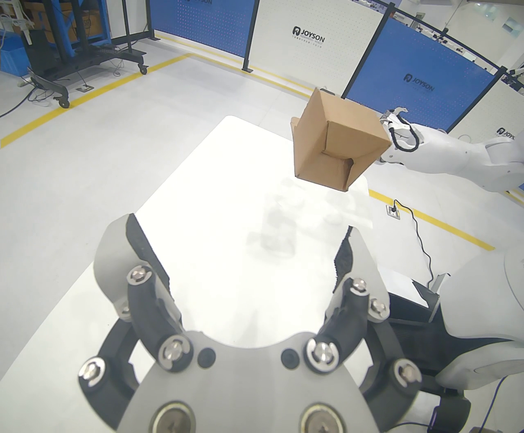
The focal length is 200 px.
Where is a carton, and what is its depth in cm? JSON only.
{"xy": [335, 144], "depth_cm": 21.6}
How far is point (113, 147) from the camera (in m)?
1.323
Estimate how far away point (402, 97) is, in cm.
240.3
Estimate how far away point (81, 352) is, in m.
0.264
